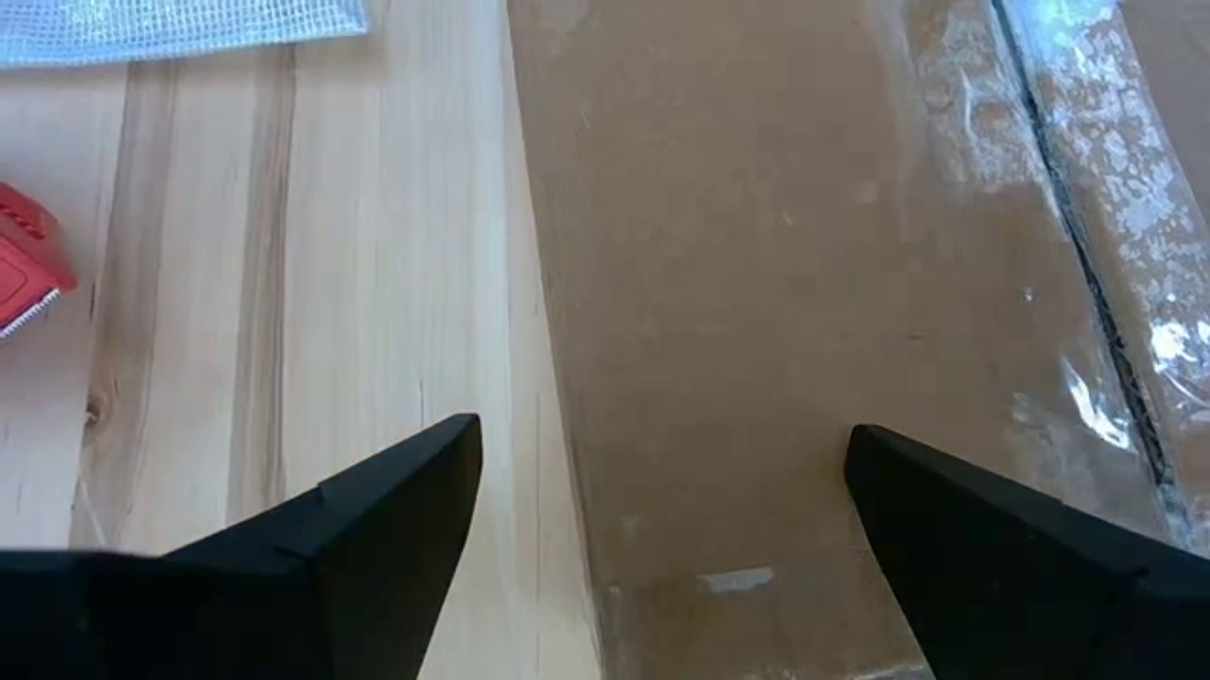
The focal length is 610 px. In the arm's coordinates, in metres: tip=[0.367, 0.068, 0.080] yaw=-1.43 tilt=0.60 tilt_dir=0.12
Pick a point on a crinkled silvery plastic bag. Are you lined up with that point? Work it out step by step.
Crinkled silvery plastic bag: pixel (57, 31)
Where the gripper would land if lowered straight down: (667, 452)
Offset right in the picture ≈ -0.205 m
Offset up in the picture ≈ 0.152 m
Picture right, in the arm's axes = (cos(yaw), sin(yaw)) = (cos(-1.43), sin(-1.43)) = (0.140, -0.990)
Picture up, in the arm's axes = (-sin(yaw), cos(yaw)) = (0.990, 0.140)
Move = offset right × picture right + offset up × picture up = -0.205 × (0.140, -0.990) + 0.152 × (0.990, 0.140) = (0.122, 0.224) m
Target = tip + move = (0.367, 0.068) + (0.122, 0.224) = (0.489, 0.292) m
Length of the move = √(0.122² + 0.224²) = 0.255 m
Lined up (within 0.02 m)? 0.255 ≥ 0.02, so no
